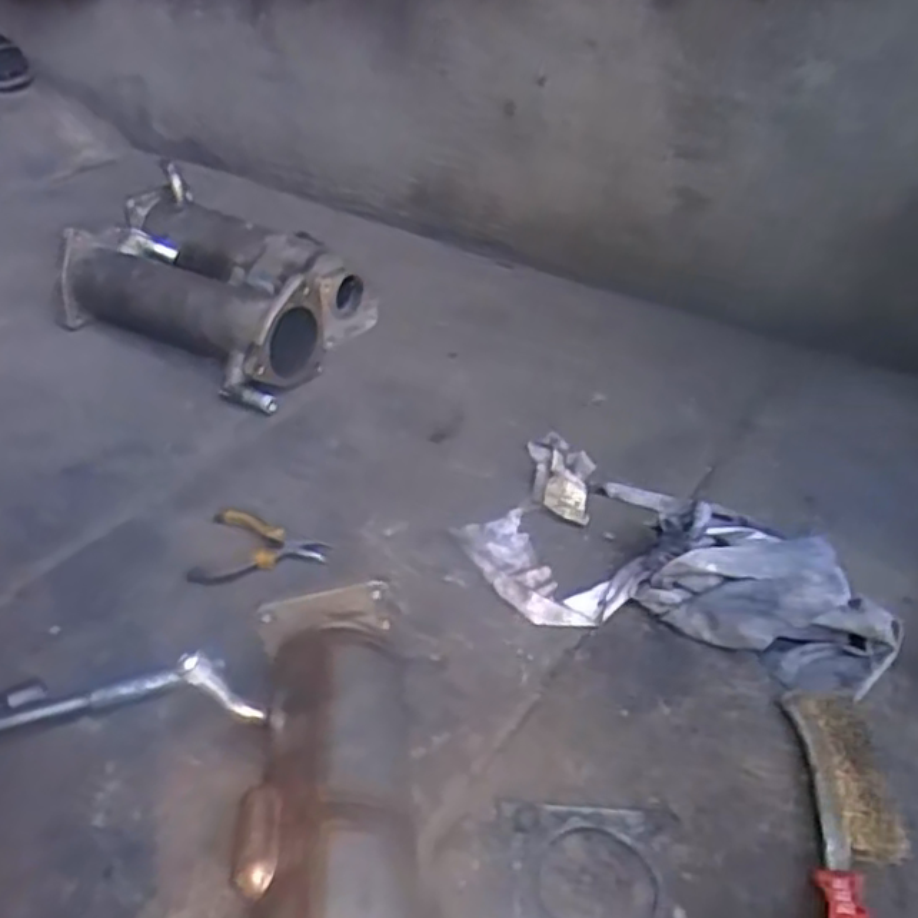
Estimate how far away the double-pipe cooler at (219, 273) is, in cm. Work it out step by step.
Edges: (64, 229), (322, 362)
Physical size across the view ≈ 35.0 cm
Size in the image = √((322 - 64)² + (362 - 229)²) = 290 px
Focal length ≈ 860 px
Distance from the camera = focal length × physical size / size in the image = 860 × 35.0 / 290 = 103.8 cm
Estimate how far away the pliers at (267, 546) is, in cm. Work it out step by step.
Edges: (186, 576), (330, 546)
Physical size across the view ≈ 12.9 cm
Size in the image = √((330 - 186)² + (576 - 546)²) = 147 px
Distance from the camera = focal length × physical size / size in the image = 860 × 12.9 / 147 = 75.5 cm
